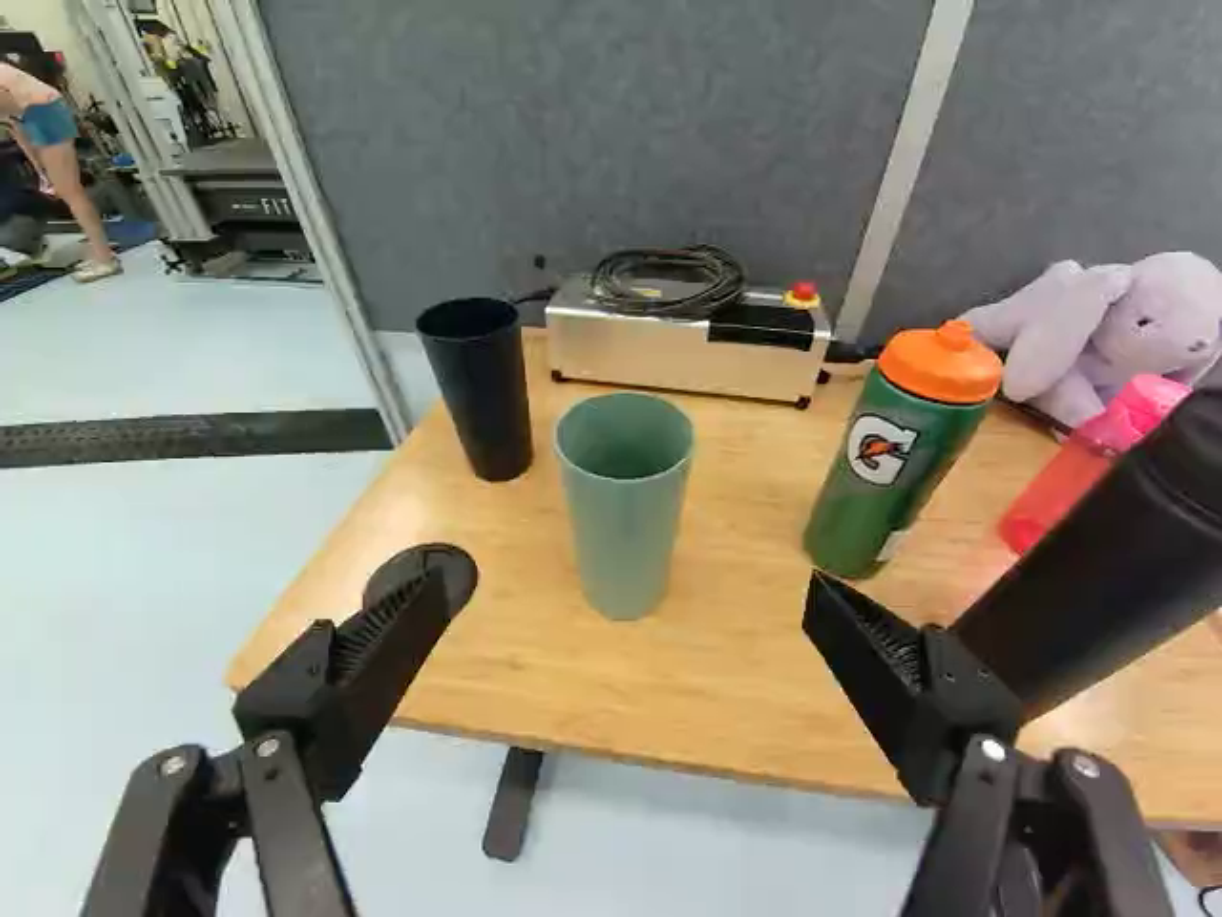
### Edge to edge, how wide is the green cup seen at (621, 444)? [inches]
around 3 in

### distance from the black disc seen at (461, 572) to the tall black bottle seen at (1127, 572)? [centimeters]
around 43 cm

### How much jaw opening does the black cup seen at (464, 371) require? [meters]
around 0.07 m

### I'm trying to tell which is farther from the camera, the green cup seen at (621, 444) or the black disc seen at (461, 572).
the black disc

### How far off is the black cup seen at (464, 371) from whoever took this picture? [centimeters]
around 39 cm

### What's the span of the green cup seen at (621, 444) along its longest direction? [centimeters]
around 18 cm

